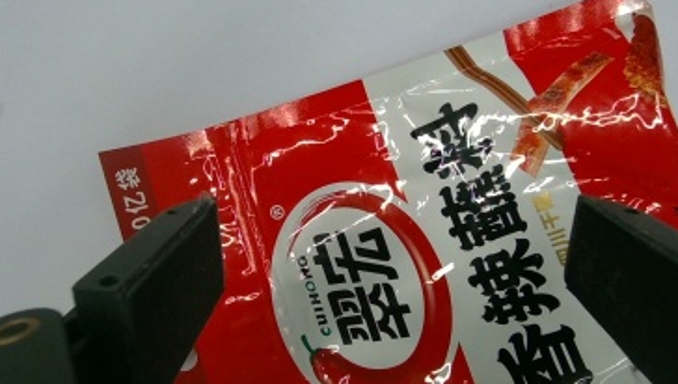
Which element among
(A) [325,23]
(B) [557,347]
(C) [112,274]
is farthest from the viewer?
(A) [325,23]

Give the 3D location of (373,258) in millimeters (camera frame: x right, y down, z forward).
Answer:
(13, 24, 149)

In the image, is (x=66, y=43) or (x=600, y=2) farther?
(x=66, y=43)

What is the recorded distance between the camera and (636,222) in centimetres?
7.3

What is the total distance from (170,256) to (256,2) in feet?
0.48

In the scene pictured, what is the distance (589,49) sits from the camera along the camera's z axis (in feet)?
0.47

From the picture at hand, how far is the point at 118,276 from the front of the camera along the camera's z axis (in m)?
0.06

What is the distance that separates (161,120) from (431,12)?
12.5 centimetres

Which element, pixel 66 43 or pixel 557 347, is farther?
pixel 66 43

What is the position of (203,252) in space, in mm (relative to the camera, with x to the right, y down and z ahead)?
(-29, 13, 87)

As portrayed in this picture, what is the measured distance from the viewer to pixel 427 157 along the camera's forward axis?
15.4cm

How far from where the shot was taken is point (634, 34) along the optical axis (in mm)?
144

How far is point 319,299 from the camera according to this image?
148mm

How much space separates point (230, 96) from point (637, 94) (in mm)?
154

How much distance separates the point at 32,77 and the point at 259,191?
12.2 cm

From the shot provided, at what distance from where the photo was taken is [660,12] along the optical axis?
0.541ft

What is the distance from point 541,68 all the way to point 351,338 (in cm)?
12.1

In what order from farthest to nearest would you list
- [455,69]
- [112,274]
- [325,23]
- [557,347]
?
[325,23] > [455,69] > [557,347] > [112,274]

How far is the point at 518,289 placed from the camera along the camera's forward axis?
0.461 feet

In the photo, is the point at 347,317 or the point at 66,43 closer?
the point at 347,317

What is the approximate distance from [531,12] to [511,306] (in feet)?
0.40

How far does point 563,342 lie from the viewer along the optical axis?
0.14 meters

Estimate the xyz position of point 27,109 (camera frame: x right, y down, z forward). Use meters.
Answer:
(-0.137, -0.036, 0.180)
